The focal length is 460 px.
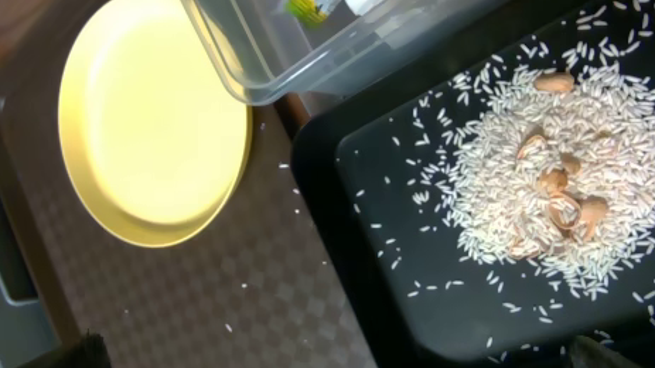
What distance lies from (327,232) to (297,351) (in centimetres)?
9.7

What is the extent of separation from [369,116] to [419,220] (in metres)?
0.069

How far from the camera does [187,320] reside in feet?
1.169

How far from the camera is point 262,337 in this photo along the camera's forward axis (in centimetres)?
32.6

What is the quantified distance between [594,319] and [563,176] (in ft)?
0.253

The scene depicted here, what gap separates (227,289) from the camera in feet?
1.107

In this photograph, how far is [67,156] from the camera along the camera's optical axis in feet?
1.215

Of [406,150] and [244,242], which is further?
[244,242]

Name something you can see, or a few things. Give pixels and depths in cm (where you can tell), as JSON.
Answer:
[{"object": "black tray", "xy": [449, 337], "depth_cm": 26.9}, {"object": "brown tray", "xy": [207, 337], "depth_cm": 34.9}, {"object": "clear tub", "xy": [304, 40]}]

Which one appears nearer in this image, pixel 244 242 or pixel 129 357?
pixel 244 242

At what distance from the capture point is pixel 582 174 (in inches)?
9.22

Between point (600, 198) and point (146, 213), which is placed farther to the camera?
point (146, 213)

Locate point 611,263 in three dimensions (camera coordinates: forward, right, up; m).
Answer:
(0.230, 0.145, -0.041)

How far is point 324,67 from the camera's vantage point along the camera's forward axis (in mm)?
198

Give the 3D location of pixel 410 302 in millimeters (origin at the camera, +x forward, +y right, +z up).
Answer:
(278, 51, -73)

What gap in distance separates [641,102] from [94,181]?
1.231ft

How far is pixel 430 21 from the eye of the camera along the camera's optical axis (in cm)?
21.9

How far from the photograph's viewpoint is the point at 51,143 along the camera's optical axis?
0.411 metres
